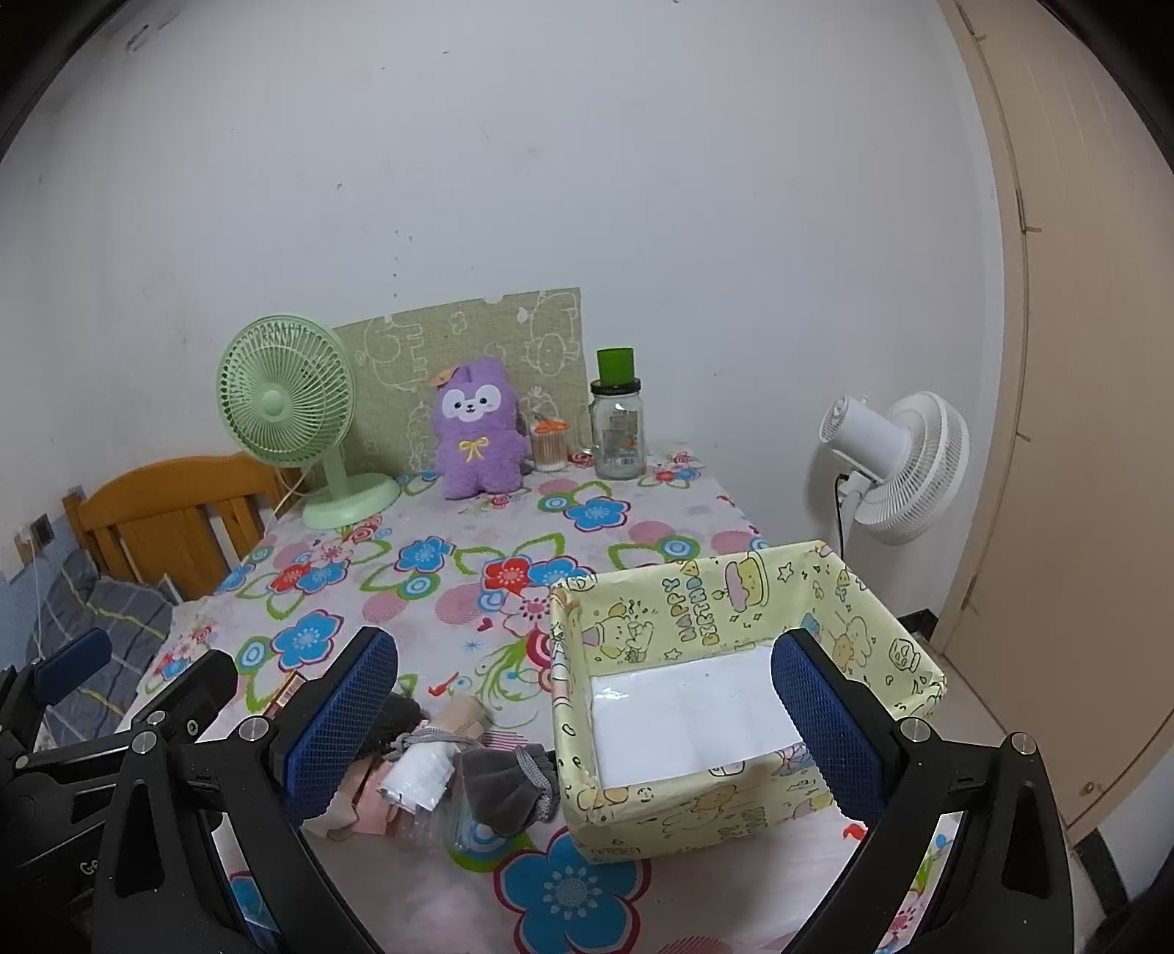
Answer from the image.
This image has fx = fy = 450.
Going sideways from the left border of the picture to the purple plush toy, would the path cross the white floor fan at pixel (907,455)'s horizontal position? Answer: no
Which way in the image should the green desk fan at pixel (283,379) be dragged so it ends up nearer the white floor fan at pixel (907,455), left or right? Answer: right
Swinging the camera right or left would put the green desk fan at pixel (283,379) closer to the centre of view. Which is it? Answer: left
